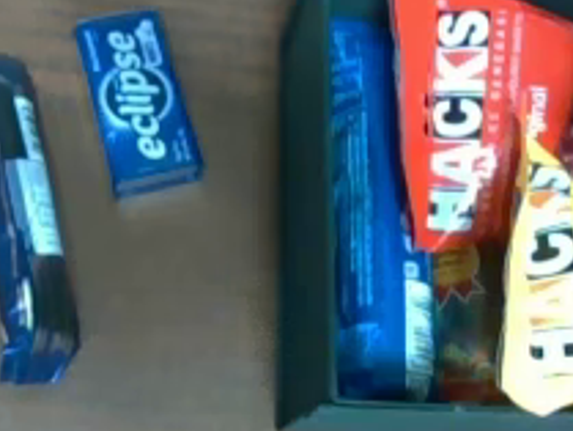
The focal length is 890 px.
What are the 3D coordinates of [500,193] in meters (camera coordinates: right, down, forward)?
(0.082, -0.008, 0.355)

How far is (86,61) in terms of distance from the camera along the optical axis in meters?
0.380

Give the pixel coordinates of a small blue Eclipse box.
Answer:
[141, 105]

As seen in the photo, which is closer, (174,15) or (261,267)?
(261,267)

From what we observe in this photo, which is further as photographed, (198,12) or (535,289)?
(198,12)

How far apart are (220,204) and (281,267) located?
0.039 m

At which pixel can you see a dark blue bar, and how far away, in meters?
(20, 215), 0.343 meters

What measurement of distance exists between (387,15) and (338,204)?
89 mm

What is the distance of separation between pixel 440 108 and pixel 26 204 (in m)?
0.166

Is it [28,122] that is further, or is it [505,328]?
[28,122]

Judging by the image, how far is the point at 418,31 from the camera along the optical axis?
0.354 metres

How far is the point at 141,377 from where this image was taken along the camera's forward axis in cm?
36.0

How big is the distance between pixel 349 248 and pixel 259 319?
54 mm

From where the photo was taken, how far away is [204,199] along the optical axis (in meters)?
0.391

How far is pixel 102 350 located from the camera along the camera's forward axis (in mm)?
361

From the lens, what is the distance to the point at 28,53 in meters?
0.400

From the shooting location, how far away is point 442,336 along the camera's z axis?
0.356 m

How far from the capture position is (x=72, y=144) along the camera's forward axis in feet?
1.276

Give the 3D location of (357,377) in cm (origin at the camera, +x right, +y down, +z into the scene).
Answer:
(2.6, 6.1, 33.5)
